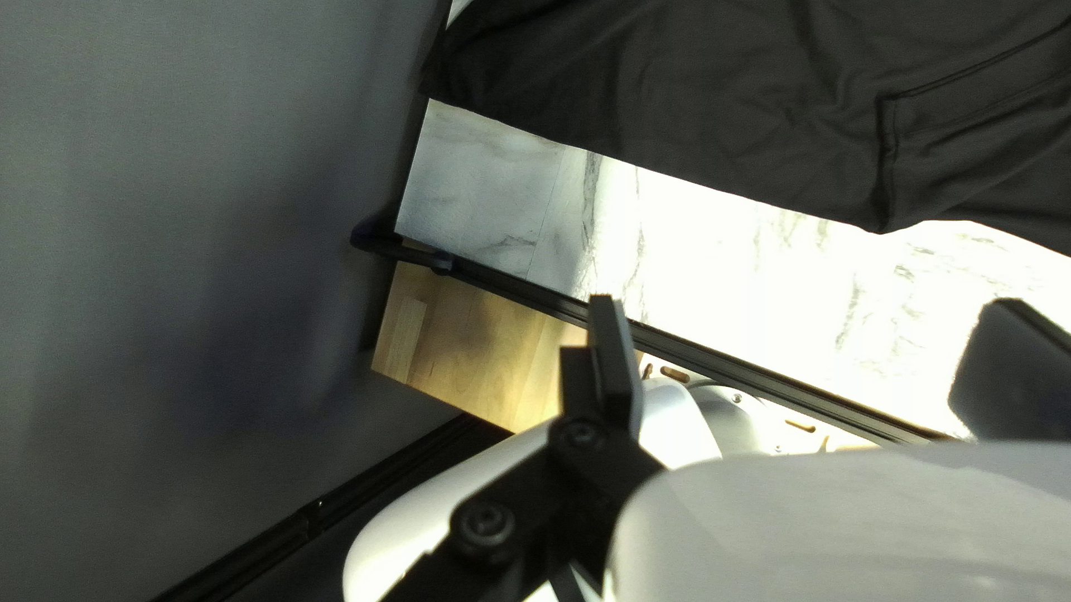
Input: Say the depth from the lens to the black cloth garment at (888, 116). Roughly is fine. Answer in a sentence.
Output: It's about 483mm away.
